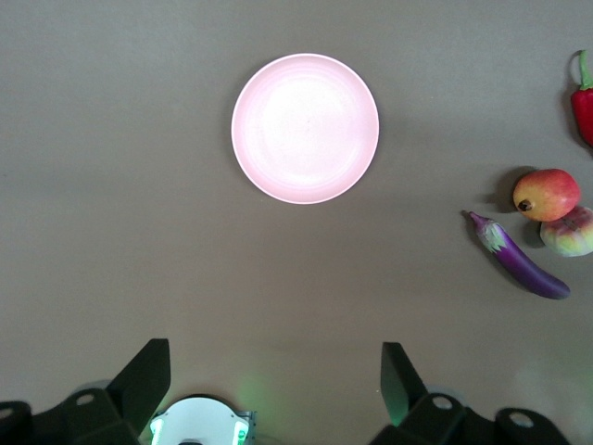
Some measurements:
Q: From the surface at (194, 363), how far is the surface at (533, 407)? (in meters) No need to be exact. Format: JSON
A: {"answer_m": 0.71}
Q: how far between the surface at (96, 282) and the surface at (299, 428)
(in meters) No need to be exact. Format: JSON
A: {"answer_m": 0.49}
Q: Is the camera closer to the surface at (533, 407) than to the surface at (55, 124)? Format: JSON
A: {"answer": false}
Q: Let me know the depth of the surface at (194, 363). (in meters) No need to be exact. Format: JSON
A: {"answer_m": 0.66}
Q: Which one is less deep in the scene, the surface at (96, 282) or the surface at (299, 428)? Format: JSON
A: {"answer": "surface at (96, 282)"}
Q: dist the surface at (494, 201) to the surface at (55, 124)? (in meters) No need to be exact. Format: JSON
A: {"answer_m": 0.66}
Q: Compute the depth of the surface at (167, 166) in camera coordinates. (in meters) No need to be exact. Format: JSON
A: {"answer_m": 0.52}
